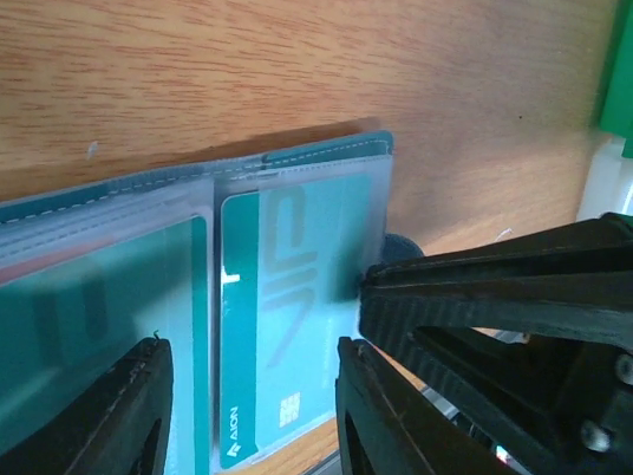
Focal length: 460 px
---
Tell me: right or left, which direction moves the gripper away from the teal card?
right

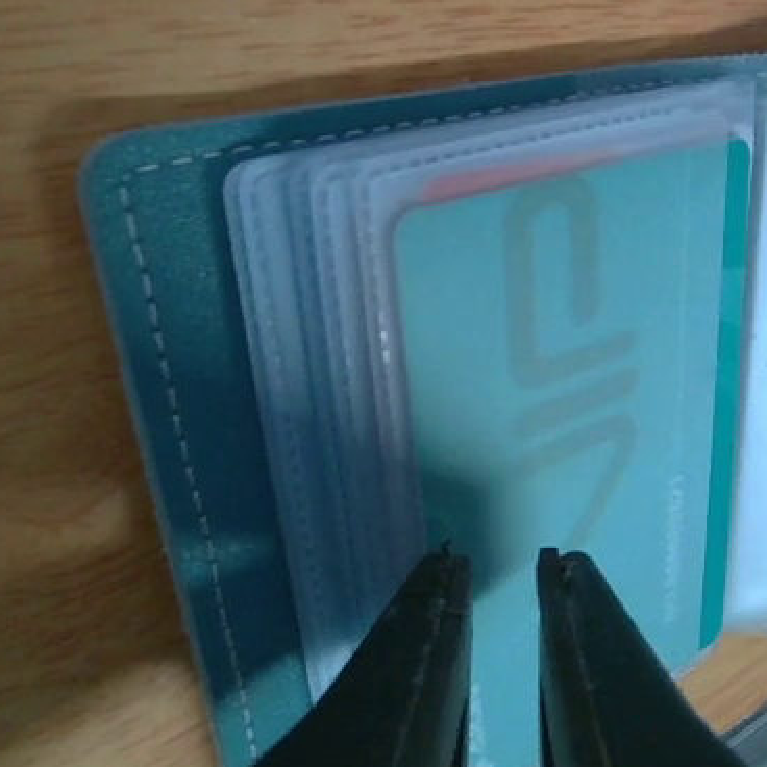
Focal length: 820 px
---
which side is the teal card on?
right

